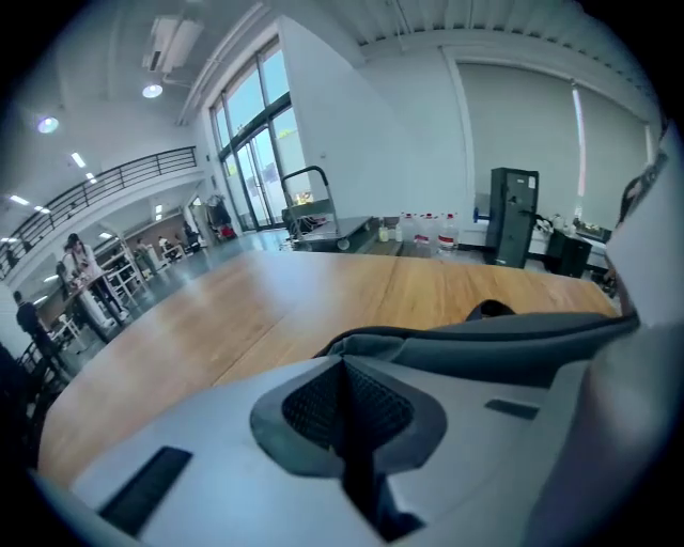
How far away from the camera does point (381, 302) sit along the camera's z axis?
0.747ft

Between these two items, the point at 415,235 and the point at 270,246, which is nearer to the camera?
the point at 415,235

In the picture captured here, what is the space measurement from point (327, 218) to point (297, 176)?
131.0 cm

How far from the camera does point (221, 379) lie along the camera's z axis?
155 mm

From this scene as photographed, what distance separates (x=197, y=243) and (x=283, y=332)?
7070 millimetres

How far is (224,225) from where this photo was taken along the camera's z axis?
443.0cm

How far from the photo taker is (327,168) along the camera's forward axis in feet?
7.649

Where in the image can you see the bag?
(502, 343)

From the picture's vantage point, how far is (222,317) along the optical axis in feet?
0.872

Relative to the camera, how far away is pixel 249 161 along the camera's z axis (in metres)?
3.349

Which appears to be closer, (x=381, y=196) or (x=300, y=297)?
(x=300, y=297)

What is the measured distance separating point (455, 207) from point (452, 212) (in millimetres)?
70

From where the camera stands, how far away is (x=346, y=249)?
1780mm

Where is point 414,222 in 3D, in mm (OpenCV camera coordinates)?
(973, -719, 1996)

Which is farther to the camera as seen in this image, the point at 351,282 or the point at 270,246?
the point at 270,246

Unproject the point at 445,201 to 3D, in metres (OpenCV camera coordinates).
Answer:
(1.345, -0.975, 1.774)

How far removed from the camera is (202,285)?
42.2 cm

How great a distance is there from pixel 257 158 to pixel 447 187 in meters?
4.195
